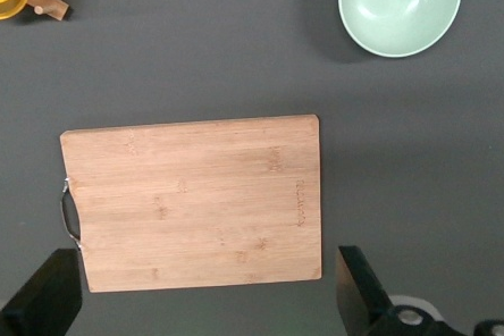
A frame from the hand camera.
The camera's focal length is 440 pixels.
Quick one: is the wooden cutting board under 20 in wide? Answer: Yep.
